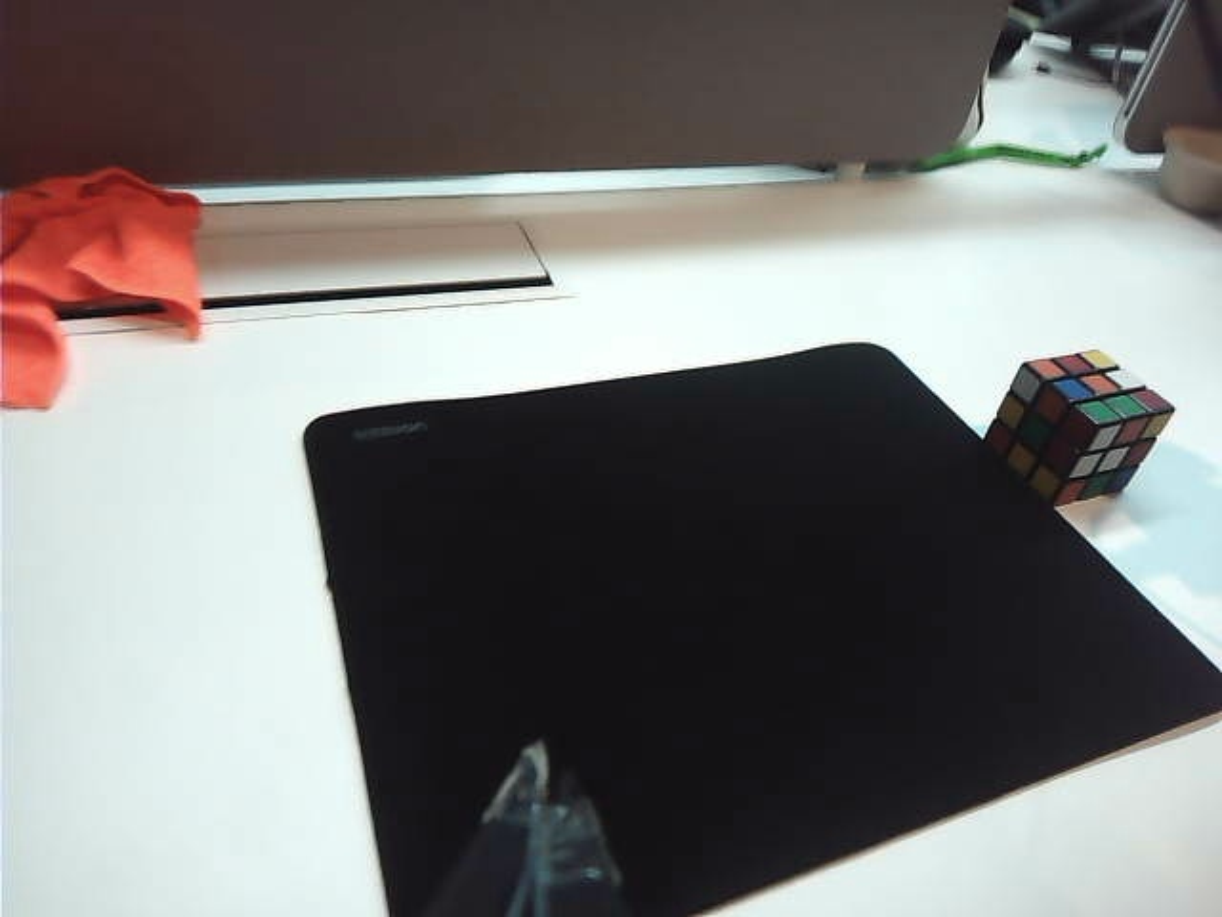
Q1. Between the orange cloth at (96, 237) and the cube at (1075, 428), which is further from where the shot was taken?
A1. the orange cloth

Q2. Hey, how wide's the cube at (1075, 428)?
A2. approx. 81 mm

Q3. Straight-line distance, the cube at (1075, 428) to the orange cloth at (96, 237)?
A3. approx. 560 mm

